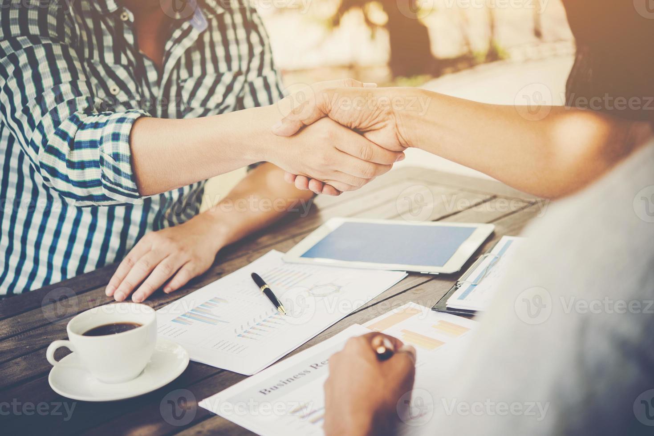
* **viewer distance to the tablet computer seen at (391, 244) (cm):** 98.5
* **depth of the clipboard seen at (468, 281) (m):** 0.848
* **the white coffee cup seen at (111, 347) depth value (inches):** 26.6
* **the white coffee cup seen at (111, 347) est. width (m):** 0.076
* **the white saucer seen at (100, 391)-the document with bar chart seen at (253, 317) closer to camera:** white saucer
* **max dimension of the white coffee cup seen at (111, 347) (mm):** 109
